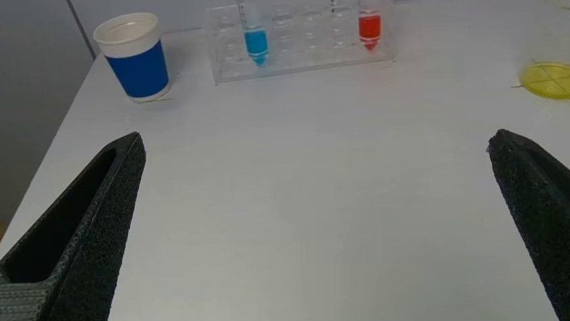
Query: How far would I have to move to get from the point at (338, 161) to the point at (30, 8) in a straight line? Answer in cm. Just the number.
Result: 58.3
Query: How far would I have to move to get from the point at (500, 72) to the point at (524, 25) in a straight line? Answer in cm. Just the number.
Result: 13.2
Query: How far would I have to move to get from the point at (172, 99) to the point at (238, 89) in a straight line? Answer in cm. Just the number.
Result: 8.7
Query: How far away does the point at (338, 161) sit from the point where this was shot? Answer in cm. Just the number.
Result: 44.6
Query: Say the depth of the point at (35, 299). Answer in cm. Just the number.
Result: 7.1
